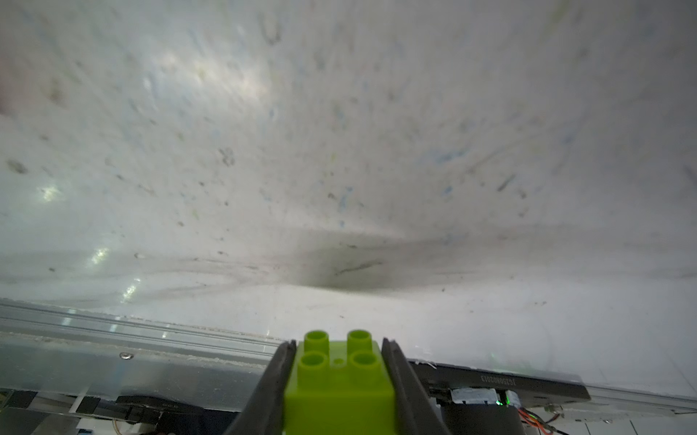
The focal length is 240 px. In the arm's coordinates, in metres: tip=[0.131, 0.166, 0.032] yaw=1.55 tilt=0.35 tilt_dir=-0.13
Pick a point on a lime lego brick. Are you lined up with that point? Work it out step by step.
Lime lego brick: at (339, 387)
Going straight down, the gripper lands at: (343, 296)
Gap right in the image ~ 0.001 m
Gap up in the image ~ 0.024 m, ignoring height (the point only appears below the landing spot because of the viewpoint)
Image right, in the arm's axes = (cos(yaw), sin(yaw)) = (cos(1.55), sin(1.55)) = (0.021, 1.000)
Image up, in the arm's axes = (-sin(yaw), cos(yaw)) = (-1.000, 0.021)
Move = gap right * image right + gap up * image up = 0.001 * (0.021, 1.000) + 0.024 * (-1.000, 0.021) = (-0.024, 0.002) m
Goal = tip + move = (0.131, 0.166) + (-0.024, 0.002) = (0.107, 0.168) m
Length of the move = sqrt((-0.024)**2 + 0.002**2) = 0.024 m
Lined up (within 0.02 m)? 0.024 >= 0.02, so no
